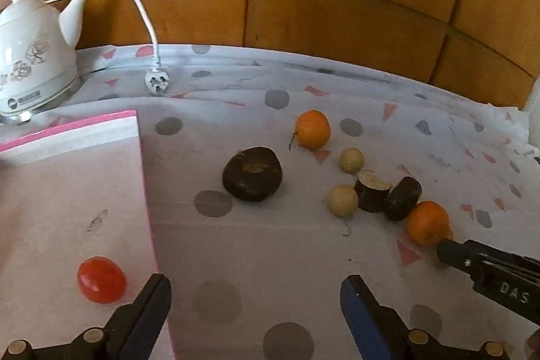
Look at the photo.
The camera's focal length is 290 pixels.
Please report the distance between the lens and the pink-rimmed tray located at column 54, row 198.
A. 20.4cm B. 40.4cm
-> A
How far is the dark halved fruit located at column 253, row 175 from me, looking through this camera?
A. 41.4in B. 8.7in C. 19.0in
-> B
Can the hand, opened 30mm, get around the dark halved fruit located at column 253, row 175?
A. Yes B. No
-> B
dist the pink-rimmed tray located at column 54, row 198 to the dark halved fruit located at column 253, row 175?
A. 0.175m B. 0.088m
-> A
